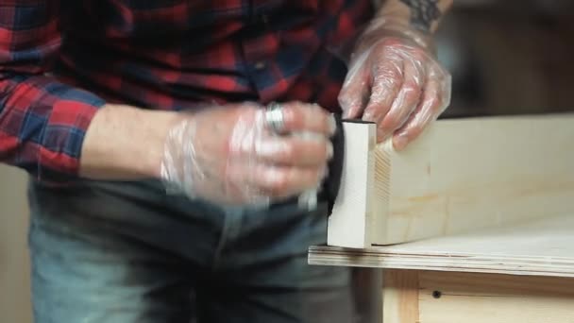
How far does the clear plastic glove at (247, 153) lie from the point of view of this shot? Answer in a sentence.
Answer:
Looking through the camera, the clear plastic glove at (247, 153) is about 1050 millimeters away.
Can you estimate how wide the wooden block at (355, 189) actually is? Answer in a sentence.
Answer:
For the wooden block at (355, 189), the width is 31 millimeters.
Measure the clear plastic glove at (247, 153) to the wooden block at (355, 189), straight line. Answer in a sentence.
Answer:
In the real scene, the clear plastic glove at (247, 153) and the wooden block at (355, 189) are separated by 116 millimeters, point to point.
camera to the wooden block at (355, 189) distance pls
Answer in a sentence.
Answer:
In camera coordinates, the wooden block at (355, 189) has a depth of 1106 millimeters.
